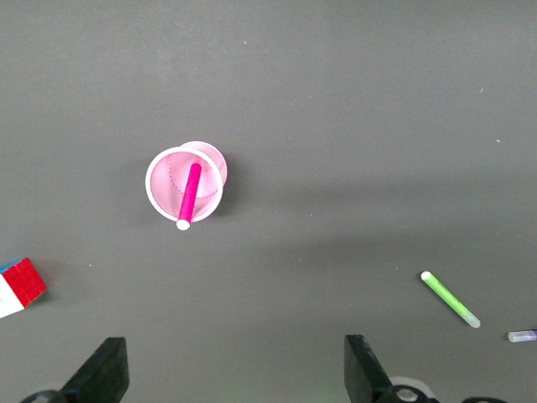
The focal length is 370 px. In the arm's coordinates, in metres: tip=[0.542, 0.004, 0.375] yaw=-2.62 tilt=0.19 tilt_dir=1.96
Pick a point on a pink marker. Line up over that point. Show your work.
Pink marker: at (184, 220)
Going straight down, the gripper lands at: (259, 190)
Gap right in the image ≈ -0.083 m
Gap up in the image ≈ -0.010 m
Image right, in the arm's axes = (cos(yaw), sin(yaw)) = (cos(-2.62), sin(-2.62)) = (-0.867, -0.498)
Image up, in the arm's axes = (-sin(yaw), cos(yaw)) = (0.498, -0.867)
Move = gap right × image right + gap up × image up = -0.083 × (-0.867, -0.498) + (-0.010) × (0.498, -0.867) = (0.067, 0.050) m
New position = tip + move = (0.542, 0.004) + (0.067, 0.050) = (0.609, 0.054) m
Distance to move = √(0.067² + 0.050²) = 0.084 m
Lined up before the move (within 0.02 m)? 0.084 ≥ 0.02, so no
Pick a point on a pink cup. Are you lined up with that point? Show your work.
Pink cup: at (167, 175)
Going straight down, the gripper lands at: (259, 190)
Gap right in the image ≈ -0.125 m
Gap up in the image ≈ 0.028 m
Image right, in the arm's axes = (cos(yaw), sin(yaw)) = (cos(-2.62), sin(-2.62)) = (-0.867, -0.498)
Image up, in the arm's axes = (-sin(yaw), cos(yaw)) = (0.498, -0.867)
Move = gap right × image right + gap up × image up = -0.125 × (-0.867, -0.498) + 0.028 × (0.498, -0.867) = (0.122, 0.038) m
New position = tip + move = (0.542, 0.004) + (0.122, 0.038) = (0.664, 0.042) m
Distance to move = √(0.122² + 0.038²) = 0.128 m
Lined up (within 0.02 m)? 0.128 ≥ 0.02, so no
